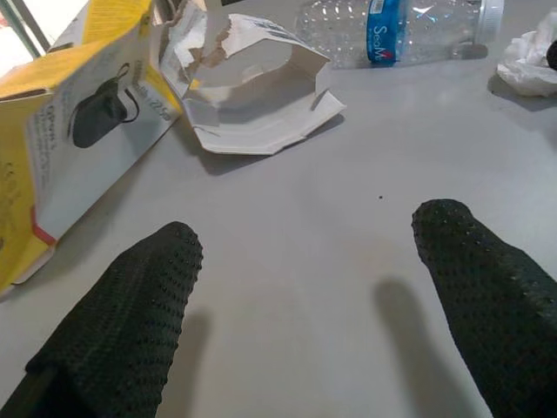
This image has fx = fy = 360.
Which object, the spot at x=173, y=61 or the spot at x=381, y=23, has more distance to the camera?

the spot at x=381, y=23

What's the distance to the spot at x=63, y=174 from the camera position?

roughly 191 mm

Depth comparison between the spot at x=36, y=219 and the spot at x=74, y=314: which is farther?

the spot at x=36, y=219

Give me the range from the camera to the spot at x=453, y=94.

roughly 220 mm

